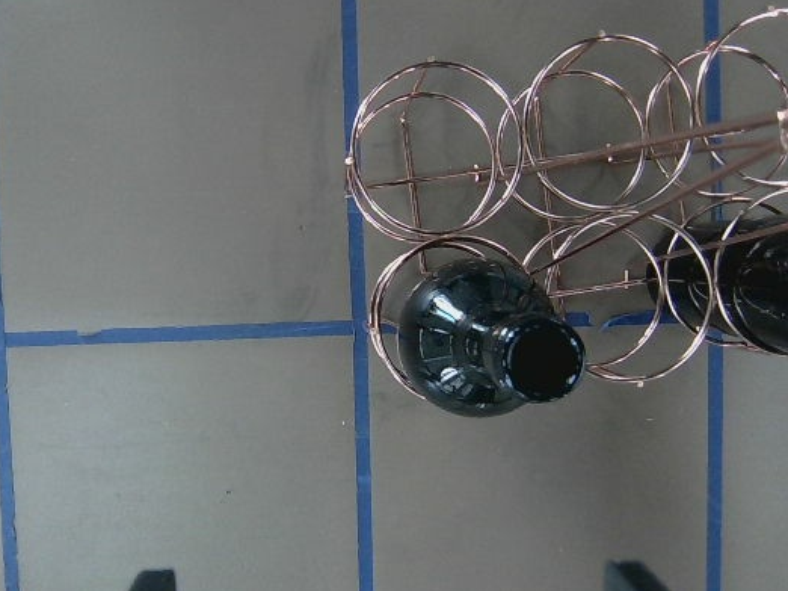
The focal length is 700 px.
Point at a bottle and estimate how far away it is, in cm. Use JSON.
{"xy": [486, 348], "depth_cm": 24.1}
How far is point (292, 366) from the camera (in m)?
0.471
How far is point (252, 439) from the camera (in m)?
0.474
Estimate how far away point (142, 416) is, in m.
0.474
